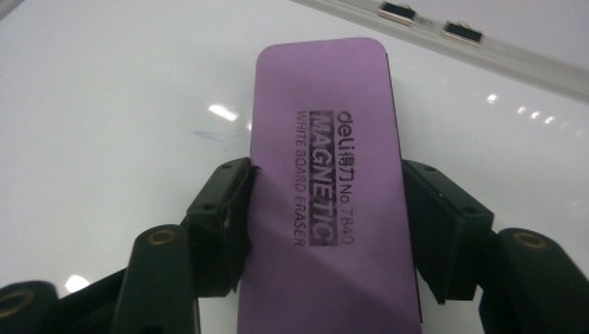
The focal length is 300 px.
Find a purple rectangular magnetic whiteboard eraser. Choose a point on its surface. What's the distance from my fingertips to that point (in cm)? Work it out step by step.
Where the fingertips would meet: pixel (317, 184), depth ≈ 11.2 cm
Purple rectangular magnetic whiteboard eraser: pixel (328, 280), depth ≈ 7.7 cm
Forward = object depth - fingertip depth = 7.7 - 11.2 = -3.5 cm
Right of the fingertips ≈ 0.0 cm
Down from the fingertips ≈ 2.2 cm
Straight-line distance = sqrt(forward^2 + right^2 + down^2) = sqrt((-3.5)^2 + 0.0^2 + 2.2^2) = 4.1 cm
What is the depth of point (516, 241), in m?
0.061
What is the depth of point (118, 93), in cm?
15.1
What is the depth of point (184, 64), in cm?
15.5
